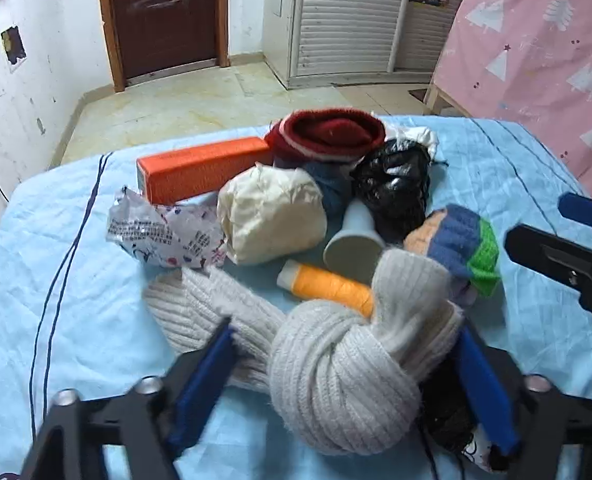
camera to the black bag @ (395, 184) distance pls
0.164 m

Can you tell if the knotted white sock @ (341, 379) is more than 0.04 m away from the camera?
yes

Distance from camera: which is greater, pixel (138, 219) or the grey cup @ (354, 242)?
the grey cup @ (354, 242)

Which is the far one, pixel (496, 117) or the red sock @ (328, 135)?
pixel (496, 117)

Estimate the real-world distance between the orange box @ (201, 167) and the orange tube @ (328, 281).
0.095 m

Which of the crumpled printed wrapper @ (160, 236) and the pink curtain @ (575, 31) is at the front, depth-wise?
the crumpled printed wrapper

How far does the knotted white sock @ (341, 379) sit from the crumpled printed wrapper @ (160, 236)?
0.096 m

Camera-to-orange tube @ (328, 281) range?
0.158 m

